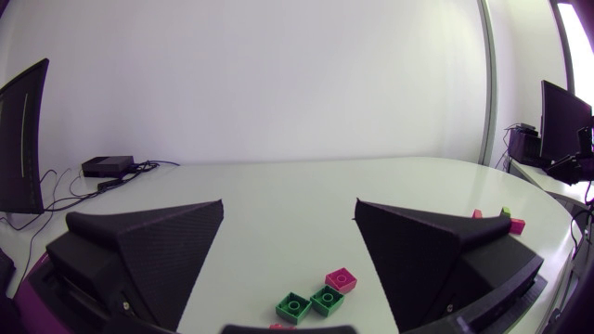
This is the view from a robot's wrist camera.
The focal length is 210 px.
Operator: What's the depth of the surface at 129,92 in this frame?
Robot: Approximately 66.0 cm
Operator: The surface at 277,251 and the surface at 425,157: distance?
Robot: Approximately 88.6 cm
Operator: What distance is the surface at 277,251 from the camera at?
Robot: Approximately 33.2 cm
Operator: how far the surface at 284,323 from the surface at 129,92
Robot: Approximately 91.0 cm
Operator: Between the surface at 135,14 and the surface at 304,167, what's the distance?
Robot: Approximately 95.7 cm
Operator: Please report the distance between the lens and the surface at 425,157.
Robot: Approximately 86.9 cm
